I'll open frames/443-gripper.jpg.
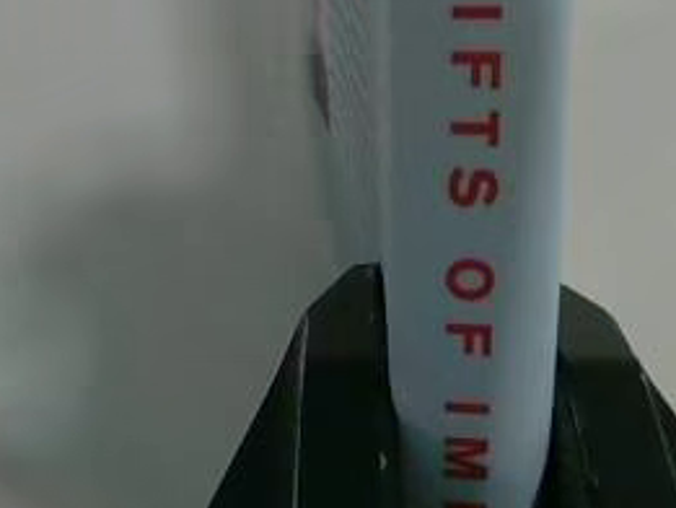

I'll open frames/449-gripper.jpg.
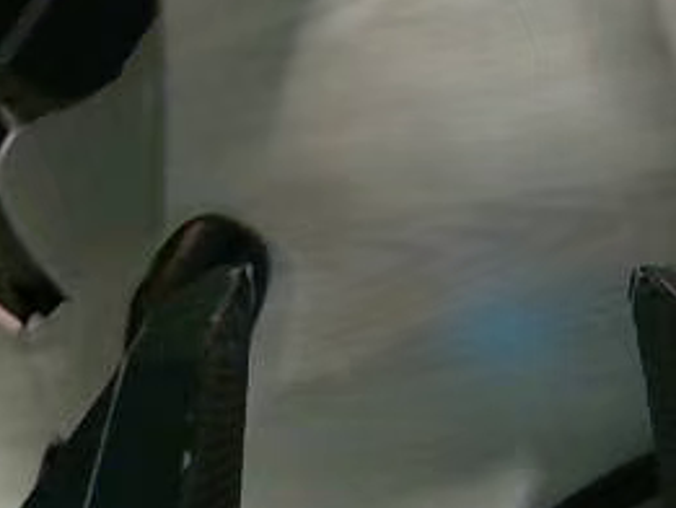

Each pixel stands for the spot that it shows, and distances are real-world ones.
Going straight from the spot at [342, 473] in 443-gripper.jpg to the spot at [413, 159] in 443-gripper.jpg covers 2.1 cm.
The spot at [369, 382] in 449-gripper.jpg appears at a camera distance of 56.0 cm.
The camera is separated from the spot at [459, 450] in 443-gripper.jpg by 7.4 cm.
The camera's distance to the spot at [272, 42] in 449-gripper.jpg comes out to 58.5 cm.
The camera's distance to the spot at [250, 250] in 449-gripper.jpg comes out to 58.4 cm.
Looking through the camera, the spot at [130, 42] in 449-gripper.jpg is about 34.1 cm away.
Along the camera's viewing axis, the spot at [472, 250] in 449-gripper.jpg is 53.6 cm out.
